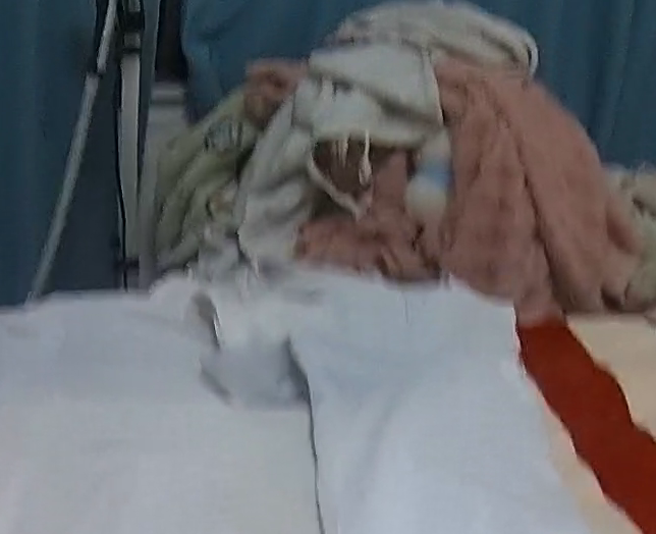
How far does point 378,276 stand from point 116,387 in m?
0.827

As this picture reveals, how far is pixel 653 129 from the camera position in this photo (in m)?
1.886

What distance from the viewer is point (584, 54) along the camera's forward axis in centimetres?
181.5

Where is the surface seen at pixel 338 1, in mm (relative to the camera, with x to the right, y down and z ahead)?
(17, -605, 1656)

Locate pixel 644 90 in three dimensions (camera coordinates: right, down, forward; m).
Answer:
(0.801, -0.500, 1.852)

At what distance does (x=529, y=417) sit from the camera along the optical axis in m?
0.557

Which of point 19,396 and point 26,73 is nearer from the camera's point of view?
point 19,396

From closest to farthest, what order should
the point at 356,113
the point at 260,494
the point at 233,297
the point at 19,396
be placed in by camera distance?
the point at 260,494
the point at 19,396
the point at 233,297
the point at 356,113

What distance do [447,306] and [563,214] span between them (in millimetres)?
655

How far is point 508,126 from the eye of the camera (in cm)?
125.8

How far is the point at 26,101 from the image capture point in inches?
60.73

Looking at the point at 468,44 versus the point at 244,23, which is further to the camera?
the point at 244,23

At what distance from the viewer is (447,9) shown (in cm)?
147.1

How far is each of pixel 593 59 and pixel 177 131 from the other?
3.354 ft

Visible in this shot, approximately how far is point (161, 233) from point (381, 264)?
1.565ft

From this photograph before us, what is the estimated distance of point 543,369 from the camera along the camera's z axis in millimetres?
671

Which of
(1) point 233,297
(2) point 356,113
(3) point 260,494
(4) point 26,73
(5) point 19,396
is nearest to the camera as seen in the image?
(3) point 260,494

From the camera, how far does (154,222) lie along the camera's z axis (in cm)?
154.2

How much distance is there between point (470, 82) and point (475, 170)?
174mm

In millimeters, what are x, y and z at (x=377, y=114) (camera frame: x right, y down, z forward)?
(81, -266, 1307)

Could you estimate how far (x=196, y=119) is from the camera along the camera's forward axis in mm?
1662

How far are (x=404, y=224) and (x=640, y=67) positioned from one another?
963 mm

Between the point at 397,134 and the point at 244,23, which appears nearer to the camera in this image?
the point at 397,134
